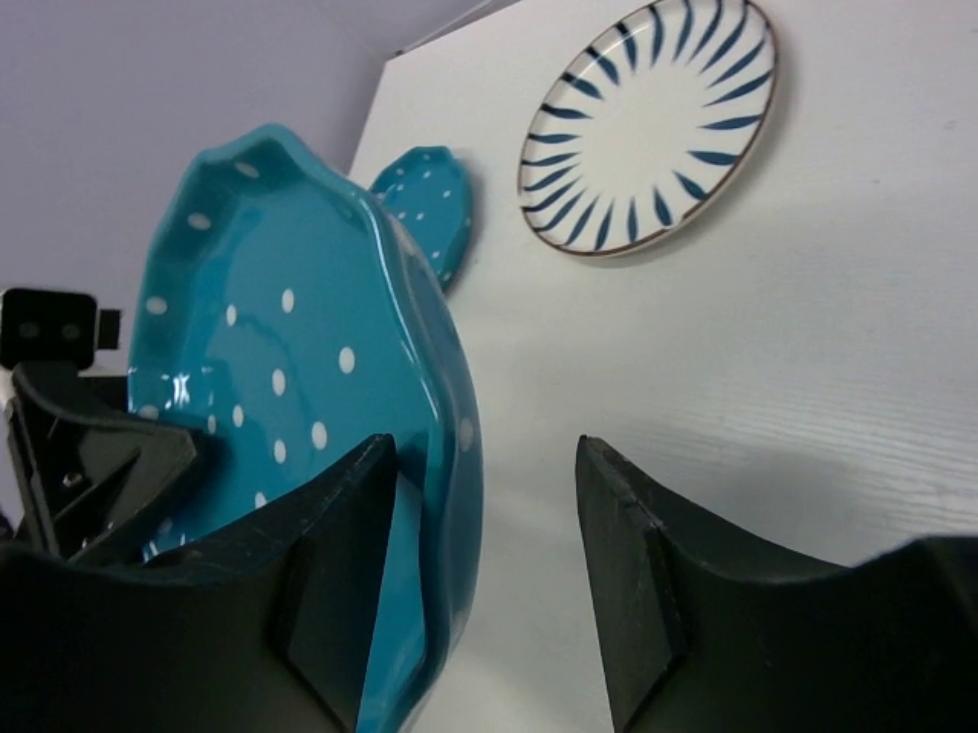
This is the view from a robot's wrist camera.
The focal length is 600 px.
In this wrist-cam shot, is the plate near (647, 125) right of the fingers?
yes
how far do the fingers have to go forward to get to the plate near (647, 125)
12.8 in
